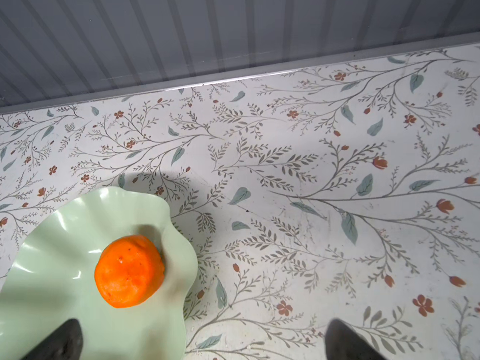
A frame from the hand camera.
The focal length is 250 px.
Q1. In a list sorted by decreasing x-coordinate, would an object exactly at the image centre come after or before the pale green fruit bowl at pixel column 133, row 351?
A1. before

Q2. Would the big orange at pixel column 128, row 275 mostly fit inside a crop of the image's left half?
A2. yes

